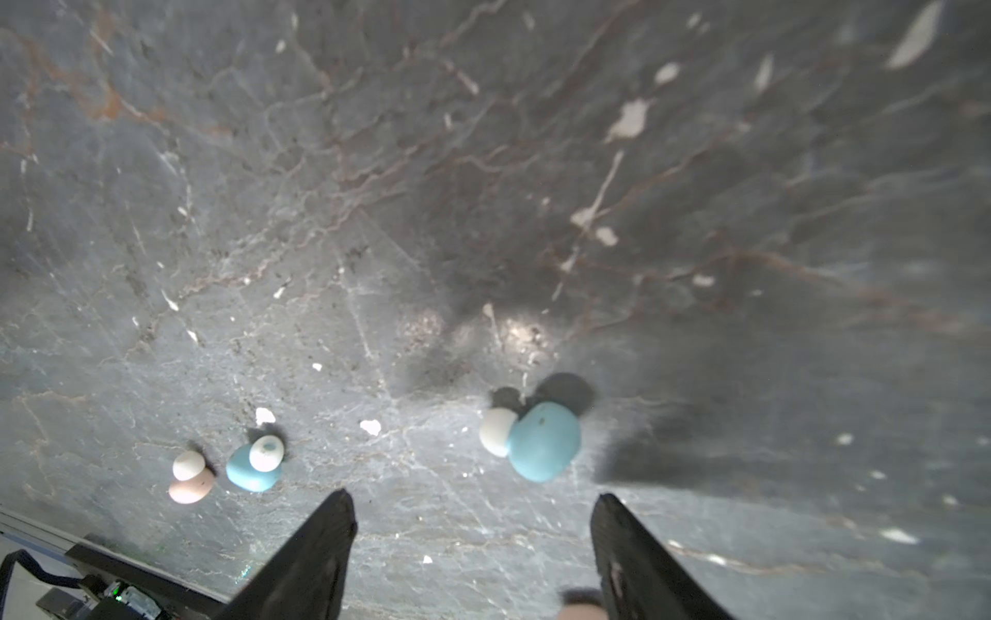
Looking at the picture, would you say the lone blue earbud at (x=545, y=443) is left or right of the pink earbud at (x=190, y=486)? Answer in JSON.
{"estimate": "right"}
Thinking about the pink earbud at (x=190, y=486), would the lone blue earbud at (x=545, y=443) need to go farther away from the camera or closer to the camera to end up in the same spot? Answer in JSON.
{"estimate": "farther"}
